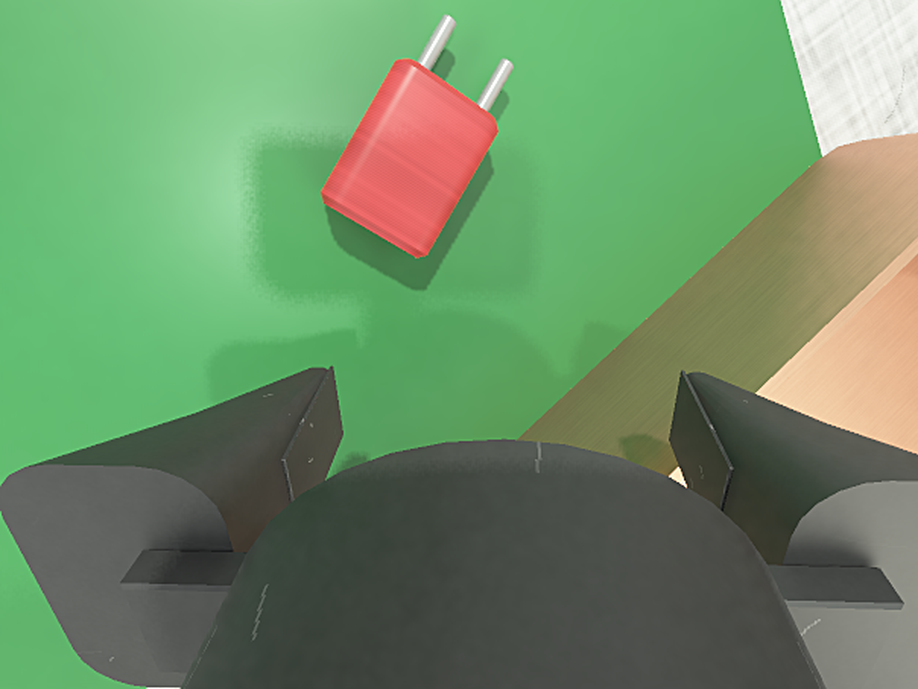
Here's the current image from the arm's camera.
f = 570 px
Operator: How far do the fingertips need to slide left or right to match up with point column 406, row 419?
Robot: left by 1.2 in
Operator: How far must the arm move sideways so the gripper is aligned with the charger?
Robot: left by 1.0 in
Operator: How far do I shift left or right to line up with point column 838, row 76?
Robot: right by 4.5 in
